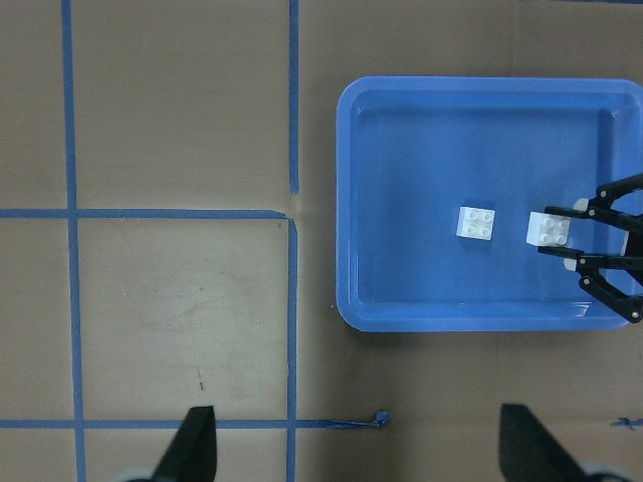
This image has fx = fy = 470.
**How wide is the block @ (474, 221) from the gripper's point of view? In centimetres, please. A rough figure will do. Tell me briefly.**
Close to 4cm.

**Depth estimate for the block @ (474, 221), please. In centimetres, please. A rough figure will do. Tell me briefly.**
50cm, roughly.

